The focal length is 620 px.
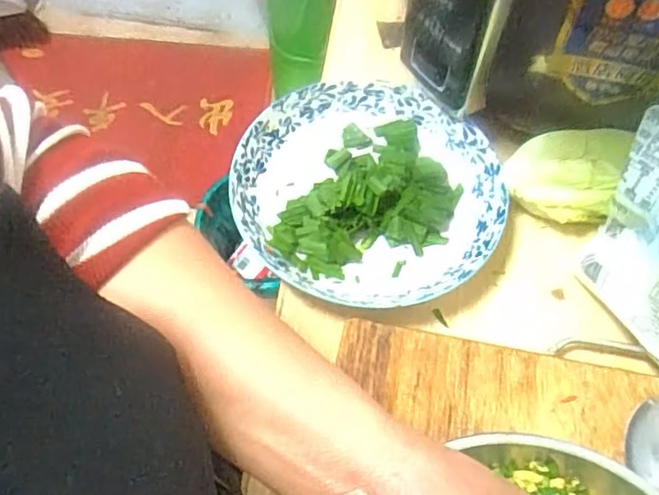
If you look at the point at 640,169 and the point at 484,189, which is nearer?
the point at 640,169

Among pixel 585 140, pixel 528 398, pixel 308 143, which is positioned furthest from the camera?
pixel 308 143

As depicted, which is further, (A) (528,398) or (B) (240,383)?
(A) (528,398)

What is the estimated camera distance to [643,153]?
40.4cm

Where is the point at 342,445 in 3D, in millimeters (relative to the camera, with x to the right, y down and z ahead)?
(5, 77, 240)

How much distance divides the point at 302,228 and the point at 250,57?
1.352 m

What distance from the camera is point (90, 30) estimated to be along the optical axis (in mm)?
1763

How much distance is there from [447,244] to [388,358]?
0.107 metres

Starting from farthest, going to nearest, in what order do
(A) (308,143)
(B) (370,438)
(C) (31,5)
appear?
(C) (31,5), (A) (308,143), (B) (370,438)

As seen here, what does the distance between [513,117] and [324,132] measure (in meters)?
0.154

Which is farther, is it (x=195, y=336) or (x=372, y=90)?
(x=372, y=90)

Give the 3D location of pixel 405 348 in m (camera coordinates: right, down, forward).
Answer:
(0.050, 0.067, 0.411)

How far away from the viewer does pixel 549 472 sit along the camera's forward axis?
354 mm

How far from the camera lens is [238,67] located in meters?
1.667

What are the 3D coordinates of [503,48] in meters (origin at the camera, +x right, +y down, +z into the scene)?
(0.122, -0.140, 0.436)

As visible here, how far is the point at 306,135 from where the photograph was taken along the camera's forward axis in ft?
1.680

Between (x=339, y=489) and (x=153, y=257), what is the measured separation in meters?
0.121

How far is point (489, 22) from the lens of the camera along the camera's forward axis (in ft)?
1.360

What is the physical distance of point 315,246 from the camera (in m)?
0.452

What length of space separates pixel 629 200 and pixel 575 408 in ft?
0.461

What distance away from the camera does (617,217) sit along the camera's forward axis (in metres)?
0.419

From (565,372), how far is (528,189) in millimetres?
140

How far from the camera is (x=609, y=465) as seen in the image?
0.345 m
